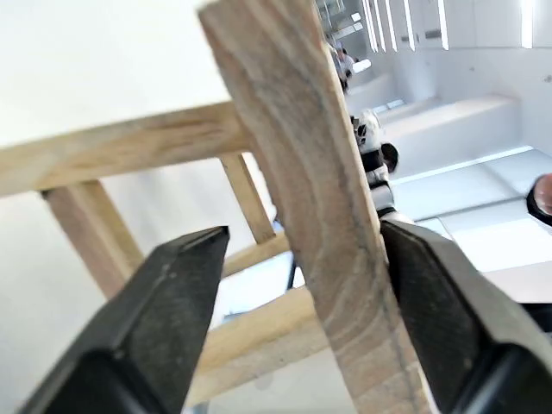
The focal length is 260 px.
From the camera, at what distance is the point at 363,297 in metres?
0.080

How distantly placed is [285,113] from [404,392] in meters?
0.101

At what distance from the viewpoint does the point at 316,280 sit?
80 millimetres

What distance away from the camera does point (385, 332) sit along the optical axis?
8.4cm

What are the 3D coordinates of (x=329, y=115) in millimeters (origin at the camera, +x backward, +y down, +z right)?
(-68, -28, 11)

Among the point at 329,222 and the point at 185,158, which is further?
the point at 185,158

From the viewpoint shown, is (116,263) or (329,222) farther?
(116,263)

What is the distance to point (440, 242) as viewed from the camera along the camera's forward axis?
68 millimetres

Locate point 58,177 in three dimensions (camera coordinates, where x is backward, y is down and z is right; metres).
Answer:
(-0.109, -0.018, -0.095)

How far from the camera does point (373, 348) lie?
0.086 m

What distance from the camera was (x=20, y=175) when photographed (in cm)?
10.3

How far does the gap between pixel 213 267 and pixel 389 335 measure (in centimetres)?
6.1

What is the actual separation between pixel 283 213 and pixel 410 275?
0.128 ft

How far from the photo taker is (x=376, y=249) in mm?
75

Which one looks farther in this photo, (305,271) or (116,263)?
(116,263)

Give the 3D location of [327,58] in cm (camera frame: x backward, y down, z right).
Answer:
(-6.5, -4.1, 1.0)

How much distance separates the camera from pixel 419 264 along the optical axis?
2.64 inches

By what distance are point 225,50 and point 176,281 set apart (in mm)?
59

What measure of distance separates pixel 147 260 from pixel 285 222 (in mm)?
38

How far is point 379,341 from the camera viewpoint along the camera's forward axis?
85 millimetres

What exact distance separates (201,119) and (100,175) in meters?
0.053
